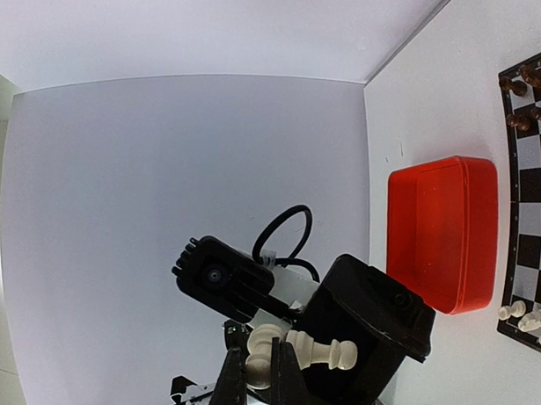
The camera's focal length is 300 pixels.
Which is nearest the camera out of pixel 216,8 and pixel 47,131?
pixel 216,8
Which is nearest the camera out of pixel 233,16 and pixel 188,141?
pixel 233,16
Say whether pixel 149,367 is located less than 1000mm from the camera that shot this.
yes
What distance is pixel 219,337 from the camera at?
about 636mm
